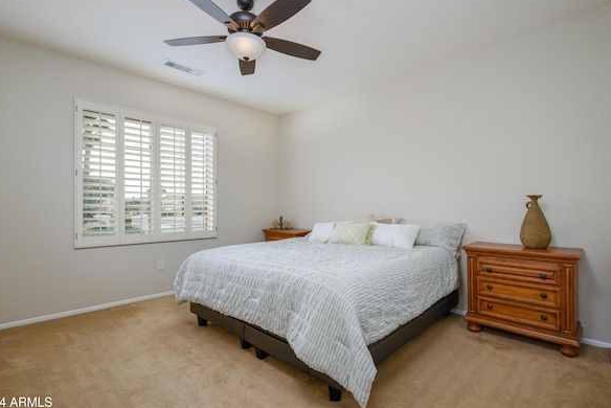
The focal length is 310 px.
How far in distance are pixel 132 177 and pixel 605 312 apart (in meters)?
4.94

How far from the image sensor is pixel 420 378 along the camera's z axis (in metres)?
2.11

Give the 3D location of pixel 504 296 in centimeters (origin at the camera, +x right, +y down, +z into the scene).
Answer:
(173, 80, 266)

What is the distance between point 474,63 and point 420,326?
278 cm

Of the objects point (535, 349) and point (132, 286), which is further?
point (132, 286)

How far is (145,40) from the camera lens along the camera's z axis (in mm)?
3110

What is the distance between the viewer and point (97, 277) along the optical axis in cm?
363

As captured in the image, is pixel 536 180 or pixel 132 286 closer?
pixel 536 180

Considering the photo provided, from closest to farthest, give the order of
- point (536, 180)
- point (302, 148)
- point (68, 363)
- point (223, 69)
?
point (68, 363)
point (536, 180)
point (223, 69)
point (302, 148)

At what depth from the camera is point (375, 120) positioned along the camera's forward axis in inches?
165

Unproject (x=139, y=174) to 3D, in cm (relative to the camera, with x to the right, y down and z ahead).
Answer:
(-206, -37, 389)

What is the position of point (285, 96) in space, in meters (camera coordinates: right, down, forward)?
(-0.30, -1.62, 4.65)

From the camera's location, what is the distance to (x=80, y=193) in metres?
3.49

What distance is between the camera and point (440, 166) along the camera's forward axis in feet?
11.6

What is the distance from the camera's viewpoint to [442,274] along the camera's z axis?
9.62 ft

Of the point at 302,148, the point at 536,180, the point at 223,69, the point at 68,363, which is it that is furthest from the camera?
the point at 302,148

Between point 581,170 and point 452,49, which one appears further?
point 452,49

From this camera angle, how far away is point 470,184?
3308 mm

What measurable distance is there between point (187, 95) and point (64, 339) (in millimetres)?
3194

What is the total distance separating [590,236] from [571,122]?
1011 millimetres

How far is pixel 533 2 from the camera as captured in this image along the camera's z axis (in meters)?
2.50

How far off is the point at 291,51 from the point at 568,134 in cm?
256

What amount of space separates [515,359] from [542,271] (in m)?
0.73
